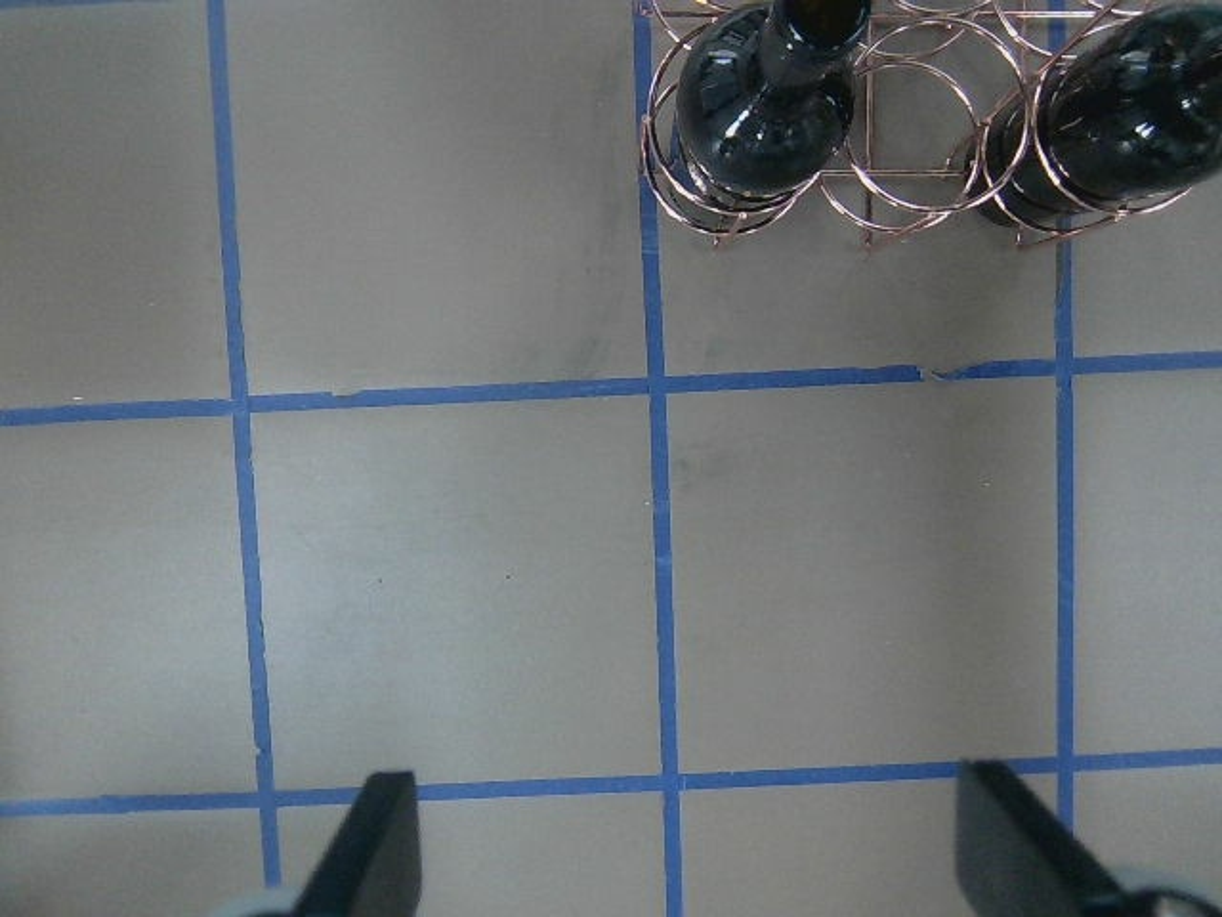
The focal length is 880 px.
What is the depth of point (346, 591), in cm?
52.3
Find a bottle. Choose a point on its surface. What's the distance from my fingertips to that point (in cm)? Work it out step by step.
Where the fingertips would meet: pixel (682, 784), depth ≈ 16.0 cm
Bottle: pixel (766, 81), depth ≈ 31.2 cm
Ahead = object depth - fingertip depth = 31.2 - 16.0 = 15.2 cm
Right of the fingertips ≈ 4.0 cm
Down from the fingertips ≈ -19.1 cm
Distance = √(ahead² + right² + down²) = √(15.2² + 4.0² + (-19.1)²) = 24.7 cm
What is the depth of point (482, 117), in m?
0.502
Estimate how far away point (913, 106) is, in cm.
50.0
